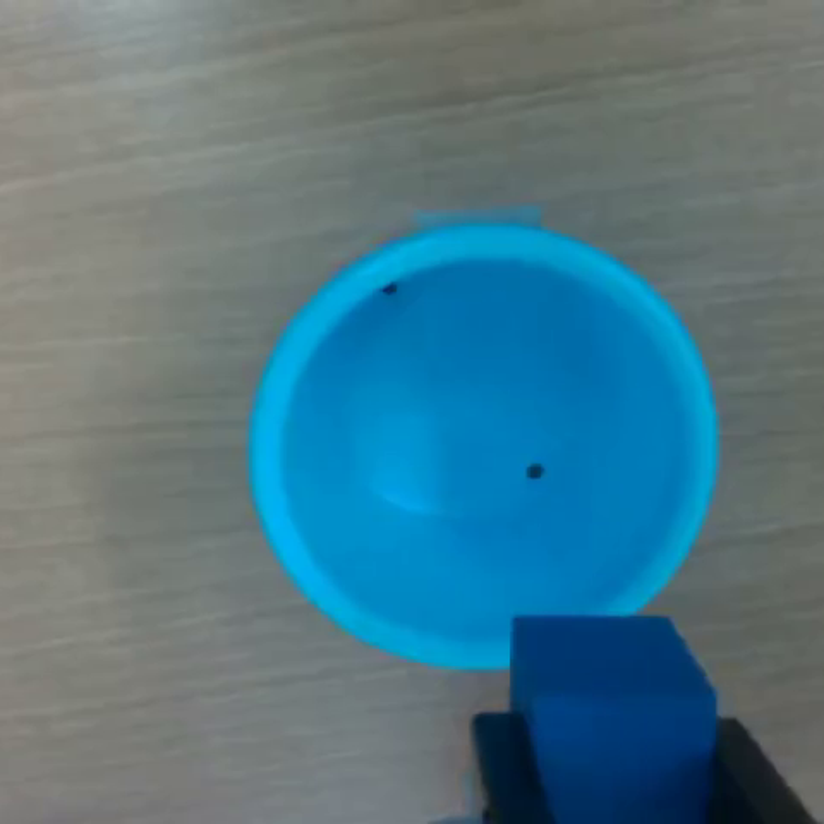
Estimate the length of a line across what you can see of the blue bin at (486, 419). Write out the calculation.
True span ≈ 10.1 cm
Opposite edges: (266, 532), (694, 349)
Span in the image = √((694 − 266)² + (532 − 349)²) = 465 px
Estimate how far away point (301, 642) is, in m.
0.319
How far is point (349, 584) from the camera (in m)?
0.247
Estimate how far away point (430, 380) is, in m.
0.292
